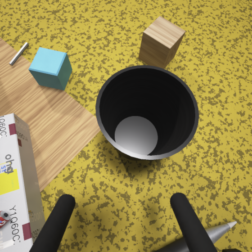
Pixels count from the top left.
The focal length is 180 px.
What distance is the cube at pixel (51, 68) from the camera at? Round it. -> 0.20 m
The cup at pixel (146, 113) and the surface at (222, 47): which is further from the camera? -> the surface at (222, 47)
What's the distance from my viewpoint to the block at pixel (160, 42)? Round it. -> 0.21 m
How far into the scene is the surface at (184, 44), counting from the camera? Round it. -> 0.27 m
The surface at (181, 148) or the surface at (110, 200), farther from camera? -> the surface at (110, 200)
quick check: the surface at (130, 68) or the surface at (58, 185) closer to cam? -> the surface at (130, 68)
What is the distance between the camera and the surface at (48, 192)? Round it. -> 0.19 m
